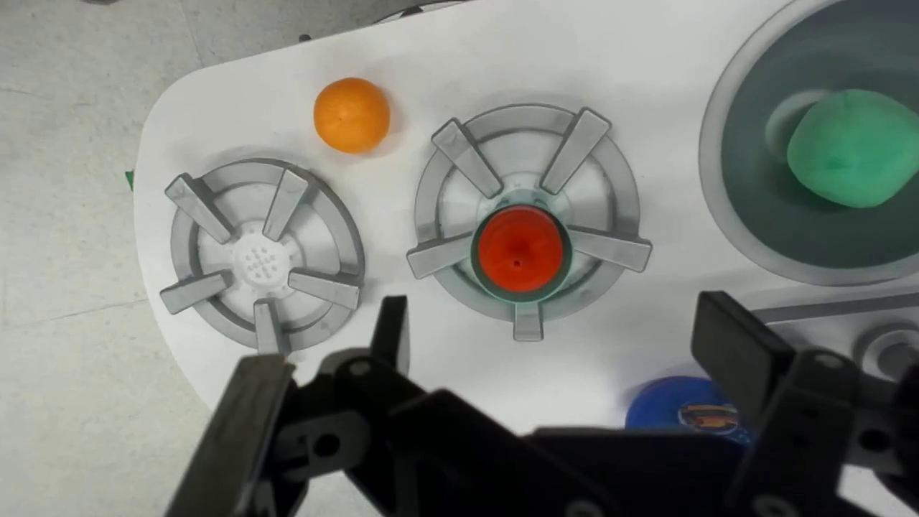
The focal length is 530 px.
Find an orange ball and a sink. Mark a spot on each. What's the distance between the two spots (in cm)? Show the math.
Orange ball: at (351, 115), depth: about 28.3 cm
Sink: at (718, 208), depth: about 29.6 cm
Gap across the image: about 21.0 cm
Depth gap = 29.6 - 28.3 = 1.3 cm
Total distance = sqrt(gap across the image^2 + depth gap^2) = sqrt(21.0^2 + 1.3^2) = 21.0 cm
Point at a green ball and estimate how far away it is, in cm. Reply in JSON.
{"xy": [855, 147], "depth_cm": 28.2}
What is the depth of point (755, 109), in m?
0.294
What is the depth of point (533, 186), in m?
0.303
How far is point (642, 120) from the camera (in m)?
0.292
